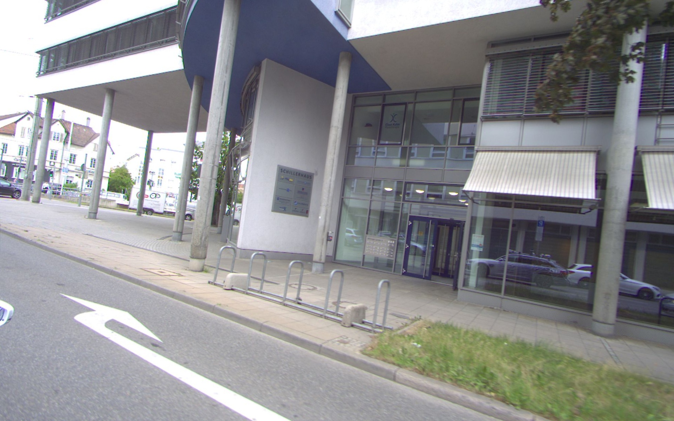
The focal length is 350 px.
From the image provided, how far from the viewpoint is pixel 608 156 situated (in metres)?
8.08

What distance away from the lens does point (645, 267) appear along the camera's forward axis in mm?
11434

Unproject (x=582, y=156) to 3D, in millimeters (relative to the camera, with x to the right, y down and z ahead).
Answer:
(5762, -1443, 8175)

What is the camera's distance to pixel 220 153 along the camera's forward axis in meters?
8.86

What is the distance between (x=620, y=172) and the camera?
7.46 m

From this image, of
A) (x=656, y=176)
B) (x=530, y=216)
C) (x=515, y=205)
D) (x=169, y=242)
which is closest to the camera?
(x=656, y=176)

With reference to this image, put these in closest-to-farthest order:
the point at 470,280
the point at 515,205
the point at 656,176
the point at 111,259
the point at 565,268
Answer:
the point at 656,176, the point at 111,259, the point at 515,205, the point at 470,280, the point at 565,268

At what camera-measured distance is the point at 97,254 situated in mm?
8652

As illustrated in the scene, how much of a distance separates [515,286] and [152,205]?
34.5 m

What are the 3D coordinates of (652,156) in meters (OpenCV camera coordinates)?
(6.88, -1.34, 7.59)

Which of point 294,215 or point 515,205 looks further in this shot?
point 294,215

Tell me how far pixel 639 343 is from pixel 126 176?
91371 mm

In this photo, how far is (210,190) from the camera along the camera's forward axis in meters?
8.69

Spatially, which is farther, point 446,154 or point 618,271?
point 446,154

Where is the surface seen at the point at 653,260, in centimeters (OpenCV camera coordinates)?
(1030, 129, 1132)

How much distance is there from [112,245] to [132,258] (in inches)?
118

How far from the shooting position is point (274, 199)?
13050 millimetres

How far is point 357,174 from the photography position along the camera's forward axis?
47.5 ft

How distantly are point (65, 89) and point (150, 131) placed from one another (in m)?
8.24

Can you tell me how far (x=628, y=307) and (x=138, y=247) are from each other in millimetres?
16786

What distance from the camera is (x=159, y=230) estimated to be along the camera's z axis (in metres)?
19.1

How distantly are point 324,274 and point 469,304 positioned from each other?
4438 mm

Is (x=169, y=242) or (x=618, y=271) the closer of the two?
(x=618, y=271)
